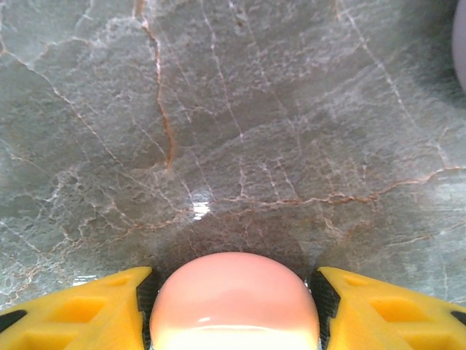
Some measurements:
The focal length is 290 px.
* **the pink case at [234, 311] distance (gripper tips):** 2.4 cm.
